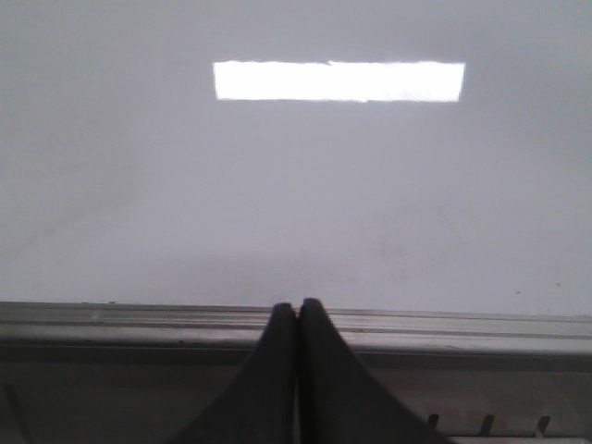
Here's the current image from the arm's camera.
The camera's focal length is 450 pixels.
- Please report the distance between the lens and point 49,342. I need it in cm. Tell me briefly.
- Relative to the camera, point 49,342 sits at a depth of 22.7 centimetres.
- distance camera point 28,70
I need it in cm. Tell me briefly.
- Point 28,70 appears at a camera distance of 25.6 centimetres.
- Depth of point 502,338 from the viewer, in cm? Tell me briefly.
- The z-distance from the camera to point 502,338 is 22.8 centimetres.
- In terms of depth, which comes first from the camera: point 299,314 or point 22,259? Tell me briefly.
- Of point 299,314 and point 22,259, the shallower in depth is point 299,314.
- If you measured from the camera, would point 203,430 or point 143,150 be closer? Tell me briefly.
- The nearer to the camera, of point 203,430 and point 143,150, is point 203,430.
